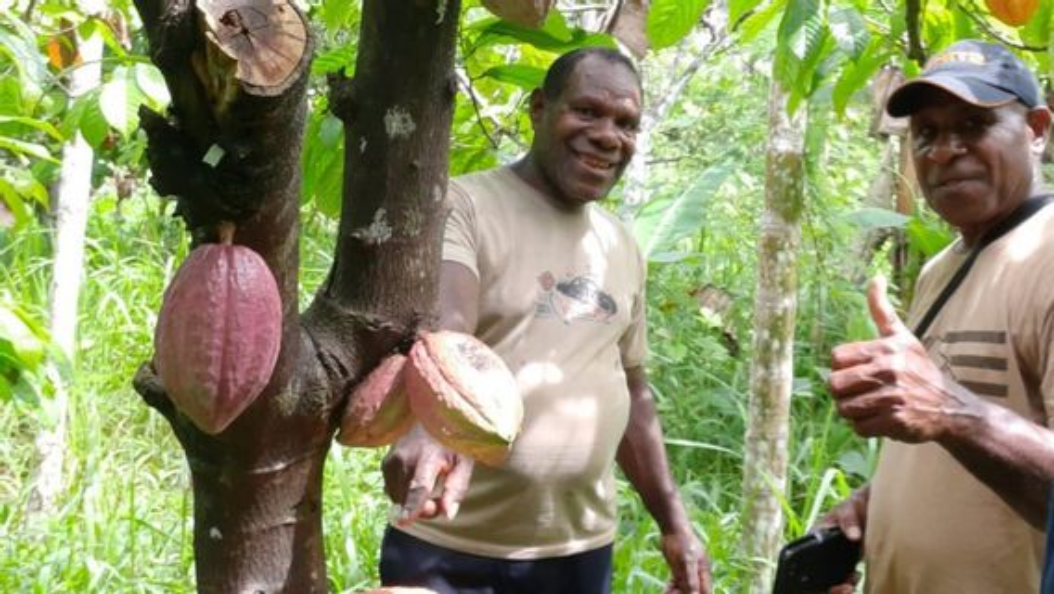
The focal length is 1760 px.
need distance the cacao pod on trunk at column 218, row 333 to the olive green t-shirt at column 550, row 361 -> About 119 cm.
What's the cacao pod on trunk at column 218, row 333's width? -> About 11 cm.
Which is at less depth: the black baseball cap at column 971, row 78 or the cacao pod on trunk at column 218, row 333? -> The cacao pod on trunk.
Measure longest side of the cacao pod on trunk at column 218, row 333. -> About 17 cm.
